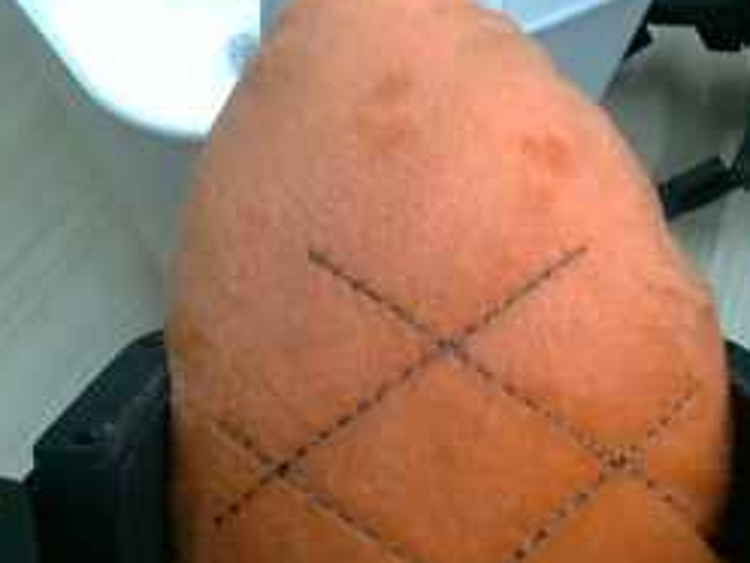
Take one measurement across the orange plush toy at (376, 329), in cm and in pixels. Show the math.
Real size: about 6.1 cm
Edge pixels: (167, 335), (714, 321)
Apparent size = sqrt((714 - 167)^2 + (335 - 321)^2) = 547 px
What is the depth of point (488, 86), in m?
0.069
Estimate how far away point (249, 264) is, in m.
0.069
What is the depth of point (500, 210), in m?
0.066
